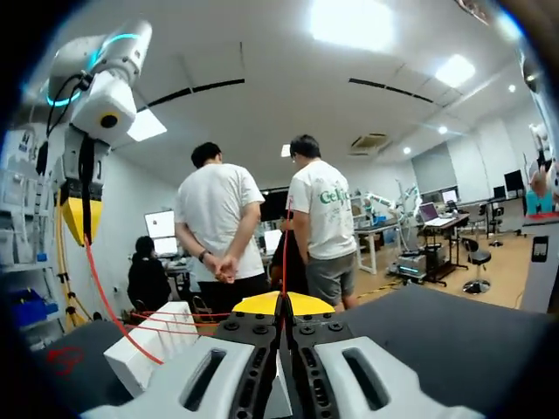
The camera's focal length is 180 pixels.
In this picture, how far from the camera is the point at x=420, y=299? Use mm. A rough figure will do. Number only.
365
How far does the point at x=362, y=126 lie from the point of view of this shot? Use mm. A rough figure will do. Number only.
2906
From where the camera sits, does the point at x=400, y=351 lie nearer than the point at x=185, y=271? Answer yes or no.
Yes.
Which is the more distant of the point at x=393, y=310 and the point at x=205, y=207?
point at x=205, y=207
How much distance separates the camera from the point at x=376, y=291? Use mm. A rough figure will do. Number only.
2005
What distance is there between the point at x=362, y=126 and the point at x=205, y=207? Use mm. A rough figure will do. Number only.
3170
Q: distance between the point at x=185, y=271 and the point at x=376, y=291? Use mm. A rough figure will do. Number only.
2290
